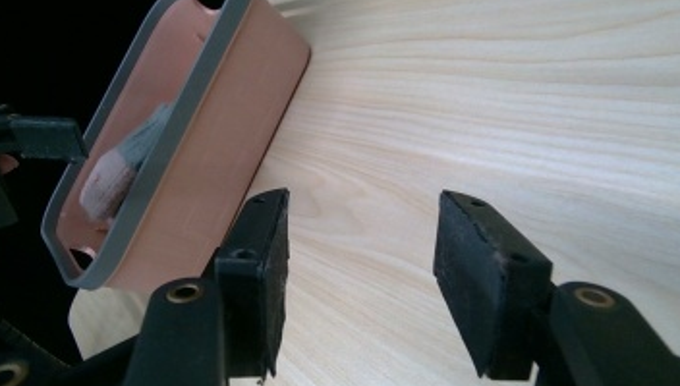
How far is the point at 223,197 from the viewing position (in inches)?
12.86

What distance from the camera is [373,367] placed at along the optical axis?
0.214 meters

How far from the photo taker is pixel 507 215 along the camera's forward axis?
0.657 feet

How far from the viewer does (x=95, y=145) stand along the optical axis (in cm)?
41.4

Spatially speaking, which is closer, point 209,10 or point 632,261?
point 632,261

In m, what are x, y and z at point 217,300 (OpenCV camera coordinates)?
(-0.020, 0.017, 0.067)

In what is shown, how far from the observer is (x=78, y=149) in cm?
24.0

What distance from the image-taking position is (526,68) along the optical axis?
8.79 inches

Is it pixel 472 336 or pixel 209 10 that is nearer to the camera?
pixel 472 336

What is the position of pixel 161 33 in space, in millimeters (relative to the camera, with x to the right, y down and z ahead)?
(-189, -168, 432)

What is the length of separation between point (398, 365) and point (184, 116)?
209 mm

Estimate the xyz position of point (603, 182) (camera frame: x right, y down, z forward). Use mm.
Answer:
(110, -4, 179)

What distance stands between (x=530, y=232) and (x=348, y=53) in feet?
0.671

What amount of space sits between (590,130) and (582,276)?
0.066 metres

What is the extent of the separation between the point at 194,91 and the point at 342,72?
113mm

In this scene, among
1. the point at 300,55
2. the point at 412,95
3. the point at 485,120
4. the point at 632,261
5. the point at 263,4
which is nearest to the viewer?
the point at 632,261

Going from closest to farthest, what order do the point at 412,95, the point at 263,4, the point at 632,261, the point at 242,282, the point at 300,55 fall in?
the point at 242,282 → the point at 632,261 → the point at 412,95 → the point at 263,4 → the point at 300,55

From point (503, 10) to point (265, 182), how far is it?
0.204 m

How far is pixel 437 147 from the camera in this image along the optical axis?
0.241m

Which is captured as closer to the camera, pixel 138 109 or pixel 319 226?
pixel 319 226

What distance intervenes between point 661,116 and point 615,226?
49mm

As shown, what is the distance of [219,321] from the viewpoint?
0.062 metres

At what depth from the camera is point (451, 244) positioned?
0.096 metres
